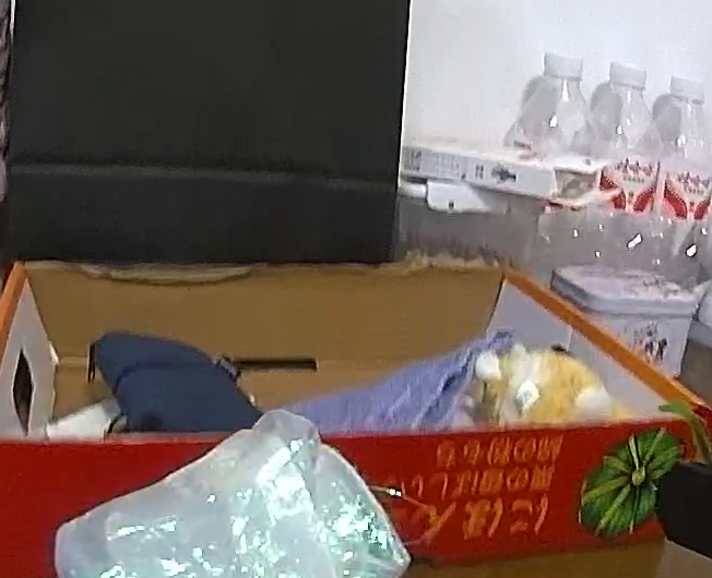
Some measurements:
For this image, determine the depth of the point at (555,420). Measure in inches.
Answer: 13.6
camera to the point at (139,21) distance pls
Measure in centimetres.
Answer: 48.6
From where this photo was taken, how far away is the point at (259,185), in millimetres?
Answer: 527
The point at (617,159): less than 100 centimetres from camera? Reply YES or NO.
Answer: YES
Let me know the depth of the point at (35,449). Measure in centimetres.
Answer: 27.0
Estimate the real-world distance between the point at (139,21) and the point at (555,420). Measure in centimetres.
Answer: 34.7
